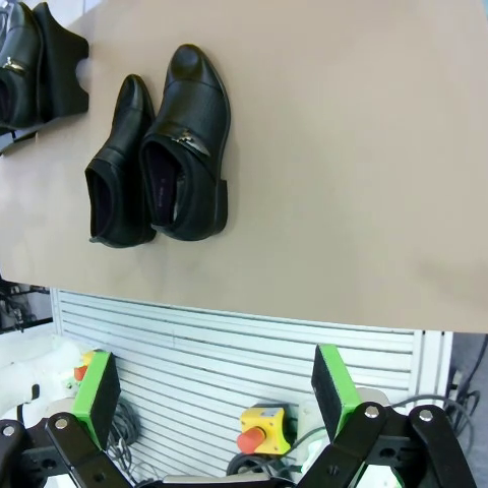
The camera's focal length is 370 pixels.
What's the minimum gripper opening that fits around the black shoe at (183, 144) in mm? Roughly is fine. Say it as you would aloud.

one hundred two millimetres

Give the depth of the black shoe at (183, 144) relative to the camera. Measure in mm. Roughly is fine. Say it as you would aloud.

four hundred thirteen millimetres

